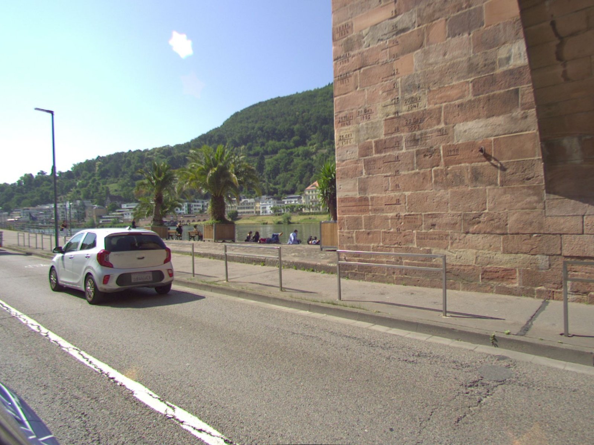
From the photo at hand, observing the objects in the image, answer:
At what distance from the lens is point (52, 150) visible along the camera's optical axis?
19.8 meters

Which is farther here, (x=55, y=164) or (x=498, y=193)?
(x=55, y=164)

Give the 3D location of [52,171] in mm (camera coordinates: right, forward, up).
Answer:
(-12786, 19832, 2607)

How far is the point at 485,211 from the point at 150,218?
105ft

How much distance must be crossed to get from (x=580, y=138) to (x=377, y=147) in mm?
3711

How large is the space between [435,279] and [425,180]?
194 centimetres

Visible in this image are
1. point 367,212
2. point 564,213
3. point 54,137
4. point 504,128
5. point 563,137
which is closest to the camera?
point 563,137

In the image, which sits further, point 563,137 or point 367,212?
point 367,212

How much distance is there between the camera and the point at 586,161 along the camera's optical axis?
5.40 m

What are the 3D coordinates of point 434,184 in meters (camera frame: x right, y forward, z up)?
(2.73, 7.24, 0.72)

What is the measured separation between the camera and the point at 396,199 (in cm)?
781

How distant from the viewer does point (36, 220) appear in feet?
251

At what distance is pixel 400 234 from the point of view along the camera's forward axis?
306 inches

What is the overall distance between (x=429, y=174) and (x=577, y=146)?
97.0 inches

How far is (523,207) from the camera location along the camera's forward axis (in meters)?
6.22

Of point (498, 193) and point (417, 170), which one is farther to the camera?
point (417, 170)

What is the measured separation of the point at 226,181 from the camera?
63.3ft

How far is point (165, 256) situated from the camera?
25.5 ft

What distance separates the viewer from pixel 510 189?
632 cm

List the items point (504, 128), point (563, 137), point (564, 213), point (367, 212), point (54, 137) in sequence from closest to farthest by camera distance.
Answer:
point (563, 137) < point (564, 213) < point (504, 128) < point (367, 212) < point (54, 137)

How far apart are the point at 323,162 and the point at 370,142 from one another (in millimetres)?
4531

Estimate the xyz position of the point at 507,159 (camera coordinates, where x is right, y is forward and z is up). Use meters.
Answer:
(3.66, 6.33, 1.07)

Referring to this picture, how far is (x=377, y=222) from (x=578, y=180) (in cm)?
368
